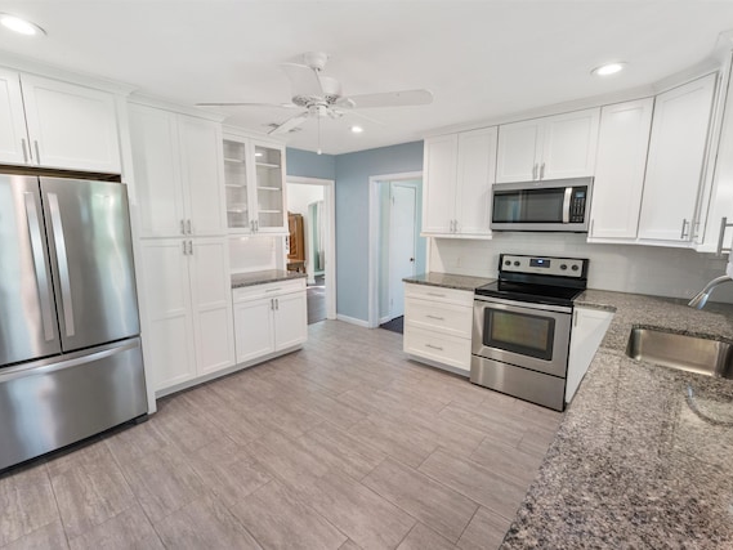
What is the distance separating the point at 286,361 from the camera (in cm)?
378

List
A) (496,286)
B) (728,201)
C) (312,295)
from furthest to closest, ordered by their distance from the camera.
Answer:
(312,295)
(496,286)
(728,201)

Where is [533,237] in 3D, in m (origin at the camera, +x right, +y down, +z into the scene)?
(1.63, -0.36, 3.32)

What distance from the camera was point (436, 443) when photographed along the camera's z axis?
240 centimetres

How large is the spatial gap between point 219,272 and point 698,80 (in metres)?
3.82

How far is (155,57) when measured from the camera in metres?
1.96

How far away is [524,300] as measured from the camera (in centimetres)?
284

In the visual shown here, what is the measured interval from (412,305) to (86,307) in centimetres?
276

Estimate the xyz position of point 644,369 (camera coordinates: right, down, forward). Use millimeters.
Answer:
(1125, 381, 1385)

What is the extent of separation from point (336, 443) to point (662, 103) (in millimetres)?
3310

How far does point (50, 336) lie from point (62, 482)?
34.7 inches

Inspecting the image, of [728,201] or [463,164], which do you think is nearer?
[728,201]

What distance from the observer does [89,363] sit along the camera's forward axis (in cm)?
224

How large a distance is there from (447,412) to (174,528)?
6.52 feet

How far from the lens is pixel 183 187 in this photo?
2.88 meters

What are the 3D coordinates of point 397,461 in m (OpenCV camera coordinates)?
(0.20, 1.23, 2.22)

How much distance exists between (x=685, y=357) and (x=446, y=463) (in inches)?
58.9

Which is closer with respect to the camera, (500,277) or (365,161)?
(500,277)

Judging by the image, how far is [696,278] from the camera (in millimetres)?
2619

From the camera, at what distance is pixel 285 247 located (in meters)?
4.21

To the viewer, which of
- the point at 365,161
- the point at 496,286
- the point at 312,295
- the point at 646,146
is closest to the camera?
the point at 646,146

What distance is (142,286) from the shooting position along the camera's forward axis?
254 centimetres
